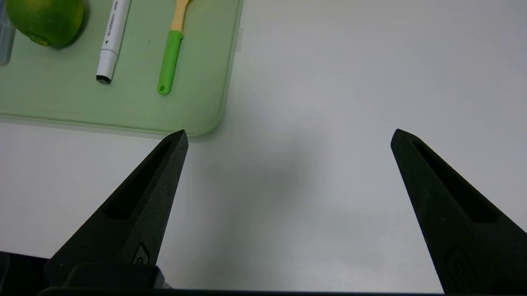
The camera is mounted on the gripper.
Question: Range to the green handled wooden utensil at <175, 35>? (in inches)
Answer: 11.6 inches.

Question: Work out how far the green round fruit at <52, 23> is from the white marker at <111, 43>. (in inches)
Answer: 2.3 inches.

